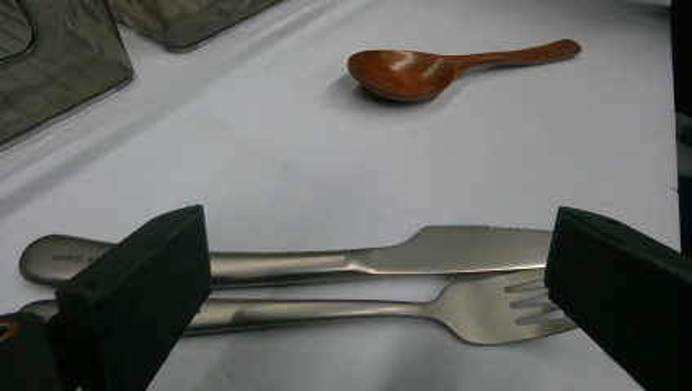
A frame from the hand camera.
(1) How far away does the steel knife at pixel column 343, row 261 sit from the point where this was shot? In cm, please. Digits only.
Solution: 12.7
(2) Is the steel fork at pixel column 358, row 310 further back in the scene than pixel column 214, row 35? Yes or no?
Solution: no
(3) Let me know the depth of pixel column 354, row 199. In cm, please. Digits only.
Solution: 15.0
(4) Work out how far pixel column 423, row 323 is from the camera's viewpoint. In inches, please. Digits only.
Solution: 4.7
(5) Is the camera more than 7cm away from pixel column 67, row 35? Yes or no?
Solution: yes
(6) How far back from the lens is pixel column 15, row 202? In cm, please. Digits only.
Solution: 13.1
